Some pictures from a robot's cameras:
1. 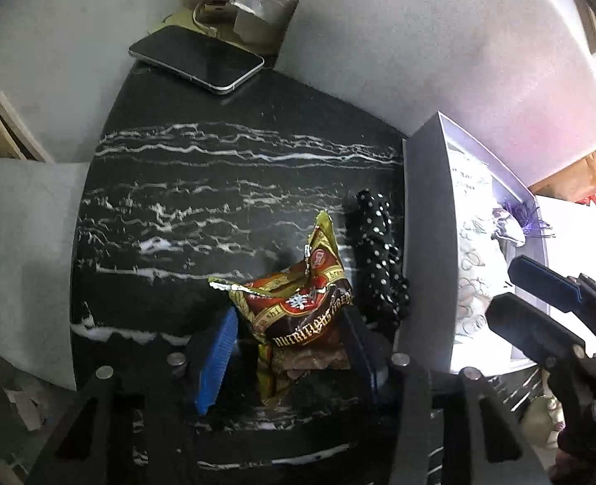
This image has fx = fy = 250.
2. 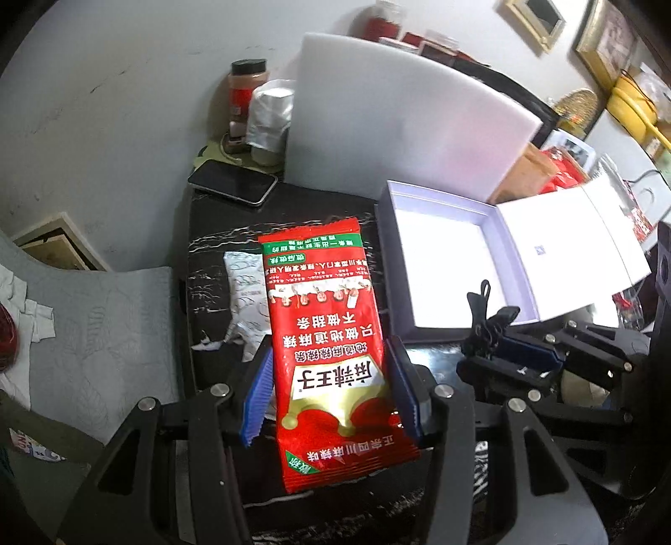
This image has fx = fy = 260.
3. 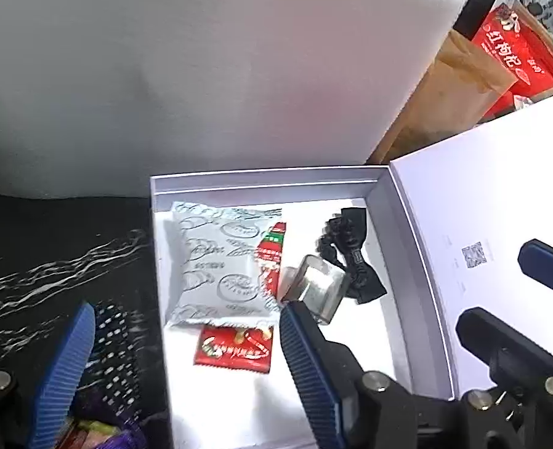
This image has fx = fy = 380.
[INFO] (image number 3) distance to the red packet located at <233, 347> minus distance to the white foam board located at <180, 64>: 8.6 centimeters
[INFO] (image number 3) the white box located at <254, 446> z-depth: 29.8 centimeters
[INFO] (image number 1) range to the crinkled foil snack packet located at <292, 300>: 12.4 centimeters
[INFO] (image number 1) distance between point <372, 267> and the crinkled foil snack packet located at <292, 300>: 9.0 centimeters
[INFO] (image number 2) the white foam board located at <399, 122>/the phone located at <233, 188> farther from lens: the phone
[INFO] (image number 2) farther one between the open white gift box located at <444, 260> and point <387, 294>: the open white gift box located at <444, 260>
